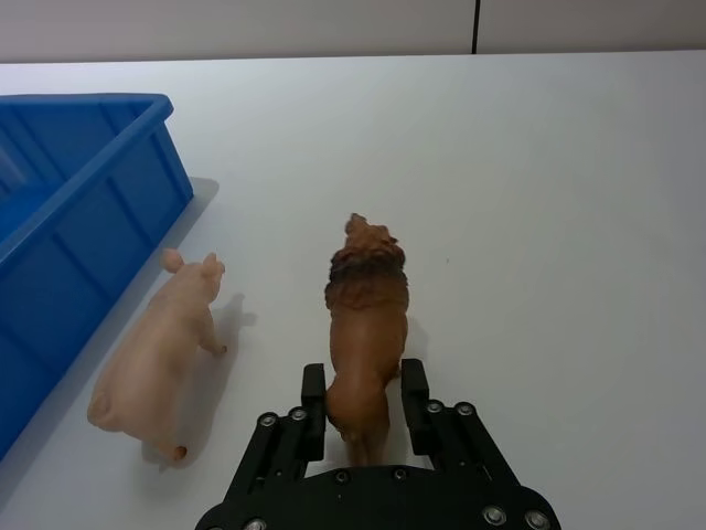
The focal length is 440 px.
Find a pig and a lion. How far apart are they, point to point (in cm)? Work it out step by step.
Pig: at (156, 358), depth ≈ 17.0 cm
Lion: at (366, 292), depth ≈ 16.9 cm
Difference in the image plane ≈ 8.7 cm
Depth difference = 17.0 - 16.9 = 0.1 cm
Straight-line distance = √(difference in the image plane² + depth difference²) = √(8.7² + 0.1²) = 8.7 cm
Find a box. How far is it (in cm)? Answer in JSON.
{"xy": [100, 211], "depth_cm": 23.6}
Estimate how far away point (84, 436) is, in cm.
20.1
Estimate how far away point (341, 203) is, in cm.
30.1
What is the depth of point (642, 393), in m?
0.19
